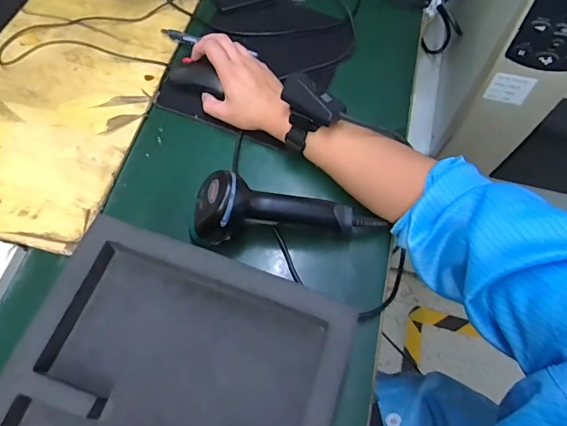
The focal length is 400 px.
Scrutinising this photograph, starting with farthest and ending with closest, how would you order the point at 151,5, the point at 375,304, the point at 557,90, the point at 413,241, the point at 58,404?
the point at 151,5, the point at 557,90, the point at 375,304, the point at 413,241, the point at 58,404

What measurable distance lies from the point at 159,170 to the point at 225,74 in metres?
0.141

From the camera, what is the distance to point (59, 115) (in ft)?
1.686

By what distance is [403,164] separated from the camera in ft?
1.340

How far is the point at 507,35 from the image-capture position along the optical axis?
44.2 cm

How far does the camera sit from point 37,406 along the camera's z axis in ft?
0.911

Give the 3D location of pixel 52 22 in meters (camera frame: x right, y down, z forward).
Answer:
(-0.339, -0.279, 0.593)

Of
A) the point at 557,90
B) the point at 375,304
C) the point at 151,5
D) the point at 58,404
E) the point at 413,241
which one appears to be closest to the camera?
the point at 58,404

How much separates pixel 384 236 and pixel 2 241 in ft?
1.361

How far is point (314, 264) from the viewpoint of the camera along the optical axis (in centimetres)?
45.0

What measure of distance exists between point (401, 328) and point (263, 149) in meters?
0.826

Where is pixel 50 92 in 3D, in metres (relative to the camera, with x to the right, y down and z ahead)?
(-0.307, -0.158, 0.532)

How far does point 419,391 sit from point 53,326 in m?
0.473

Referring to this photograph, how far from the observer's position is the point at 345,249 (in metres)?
0.460

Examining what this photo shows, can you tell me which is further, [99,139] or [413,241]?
[99,139]

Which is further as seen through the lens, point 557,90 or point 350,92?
point 350,92

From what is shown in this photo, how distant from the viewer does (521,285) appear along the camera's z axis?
0.298 meters

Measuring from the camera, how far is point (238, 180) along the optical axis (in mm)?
411

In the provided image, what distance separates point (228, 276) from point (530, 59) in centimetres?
39.6

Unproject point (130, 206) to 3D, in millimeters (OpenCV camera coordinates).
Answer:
(-175, -8, 463)

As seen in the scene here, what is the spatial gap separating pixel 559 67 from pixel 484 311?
0.949 feet

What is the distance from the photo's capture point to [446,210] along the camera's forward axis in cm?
36.4

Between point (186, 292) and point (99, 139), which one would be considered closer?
point (186, 292)
